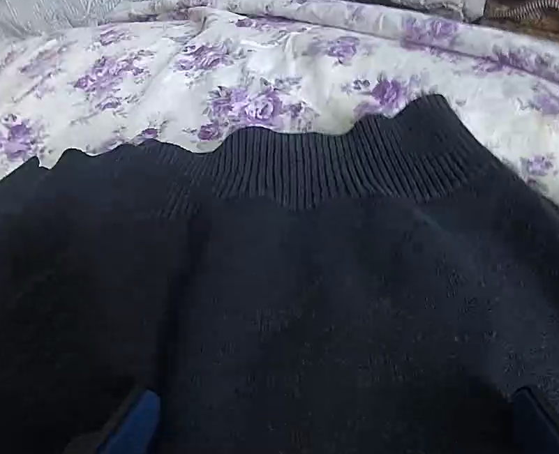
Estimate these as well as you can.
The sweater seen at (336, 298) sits 5.2 inches from the camera.
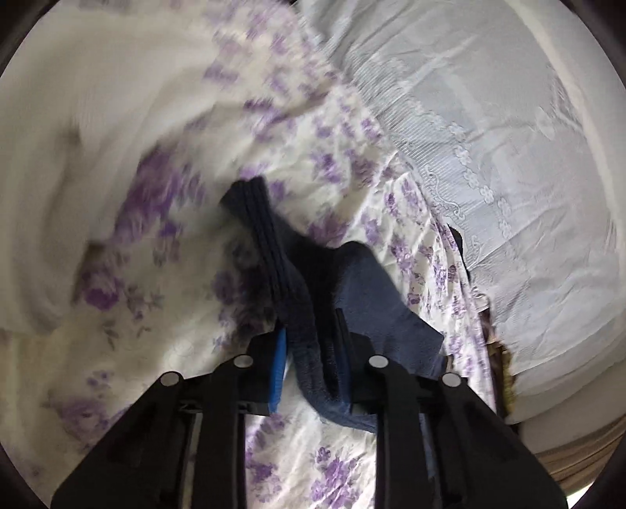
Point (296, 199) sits 7.1 inches from the camera.
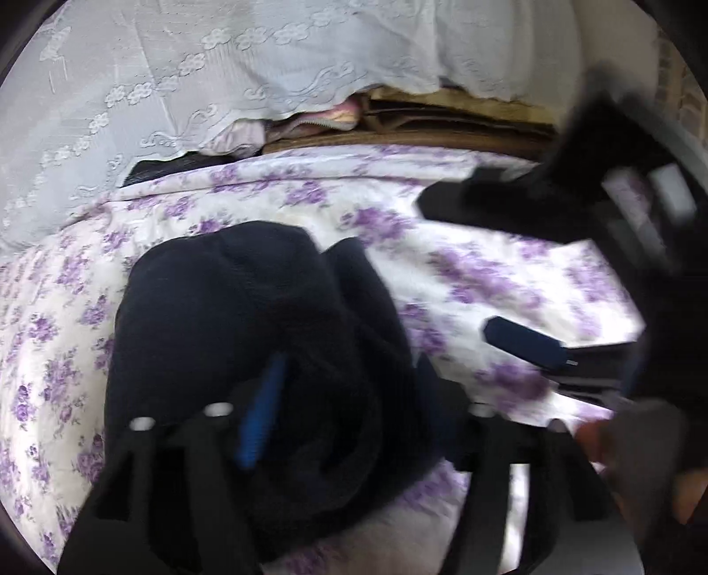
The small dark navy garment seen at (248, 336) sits 5.4 inches from the camera.
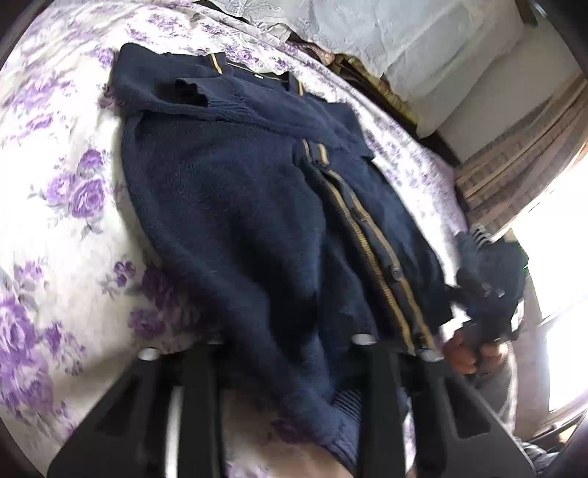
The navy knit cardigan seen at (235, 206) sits 4.9 inches from the camera.
